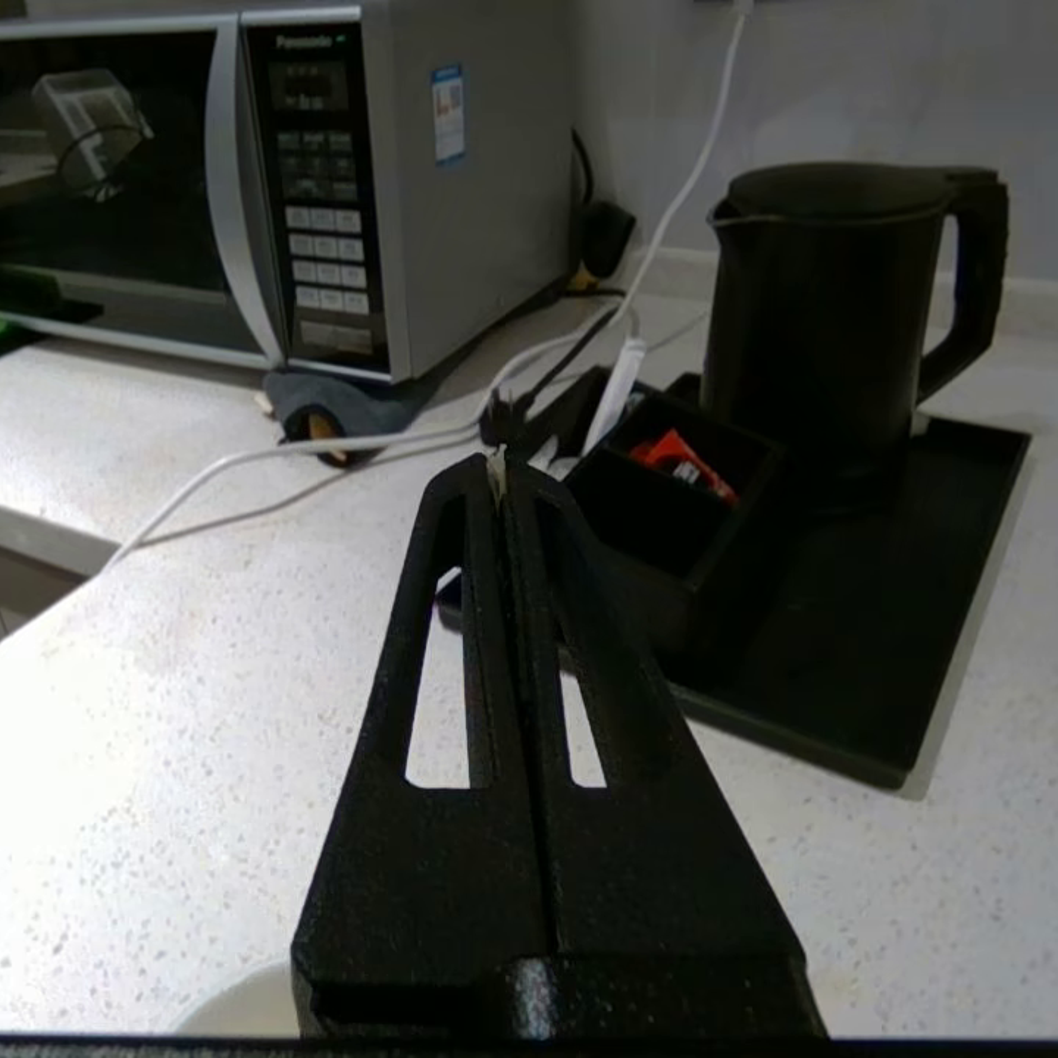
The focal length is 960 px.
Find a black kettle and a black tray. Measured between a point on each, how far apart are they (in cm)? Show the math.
Black kettle: at (819, 372), depth ≈ 54.5 cm
Black tray: at (826, 681), depth ≈ 45.7 cm
Difference across the image ≈ 16.7 cm
Depth difference = 54.5 − 45.7 = 8.8 cm
Distance = √(difference across the image² + depth difference²) = √(16.7² + 8.8²) = 18.9 cm
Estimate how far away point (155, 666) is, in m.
0.51
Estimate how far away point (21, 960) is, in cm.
36.7
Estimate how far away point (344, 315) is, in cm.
70.9
